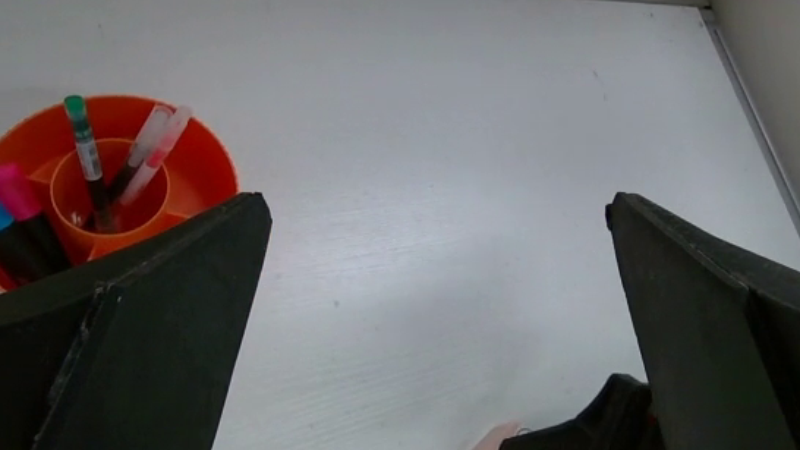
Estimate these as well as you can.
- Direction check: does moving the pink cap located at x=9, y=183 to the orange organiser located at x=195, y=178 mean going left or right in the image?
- Right.
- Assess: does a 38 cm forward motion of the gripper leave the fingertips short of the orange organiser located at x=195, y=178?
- No.
